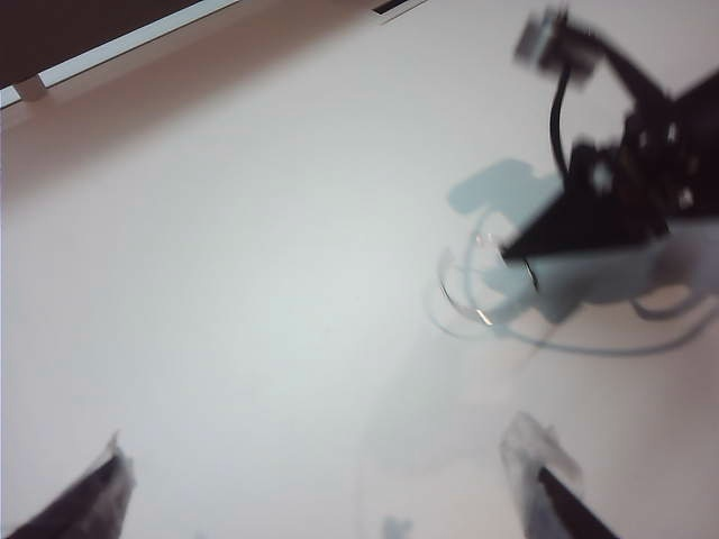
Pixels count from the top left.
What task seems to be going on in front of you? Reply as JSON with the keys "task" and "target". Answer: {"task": "a dark mechanical arm seems to be reaching for or handling something", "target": "a shiny, curved object on the white surface"}
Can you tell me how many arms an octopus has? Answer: An octopus has eight arms.
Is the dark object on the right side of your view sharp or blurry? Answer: Blurry
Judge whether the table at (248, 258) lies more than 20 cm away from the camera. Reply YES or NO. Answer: YES
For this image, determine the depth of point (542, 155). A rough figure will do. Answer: roughly 40 cm
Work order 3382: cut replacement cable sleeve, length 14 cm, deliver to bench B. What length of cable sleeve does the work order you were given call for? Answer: The work order calls for a cable sleeve length of 14 cm.
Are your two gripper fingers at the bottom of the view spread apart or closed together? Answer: Spread apart
